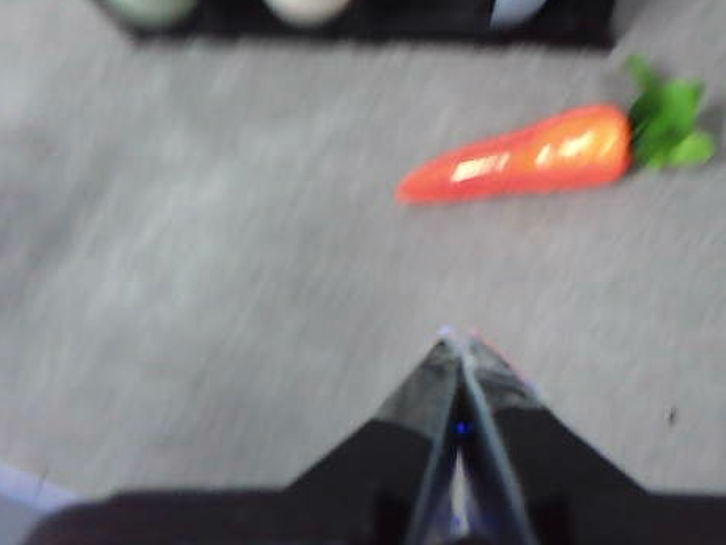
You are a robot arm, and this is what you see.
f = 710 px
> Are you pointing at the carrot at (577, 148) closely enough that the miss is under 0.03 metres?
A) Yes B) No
B)
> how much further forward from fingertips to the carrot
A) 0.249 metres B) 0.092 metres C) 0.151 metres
A)
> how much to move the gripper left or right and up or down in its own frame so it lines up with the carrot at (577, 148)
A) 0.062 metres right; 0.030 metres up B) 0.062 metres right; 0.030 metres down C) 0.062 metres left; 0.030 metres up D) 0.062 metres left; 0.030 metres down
B)
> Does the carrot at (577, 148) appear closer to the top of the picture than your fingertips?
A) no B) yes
B)
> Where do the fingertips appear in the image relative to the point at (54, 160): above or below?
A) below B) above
A)
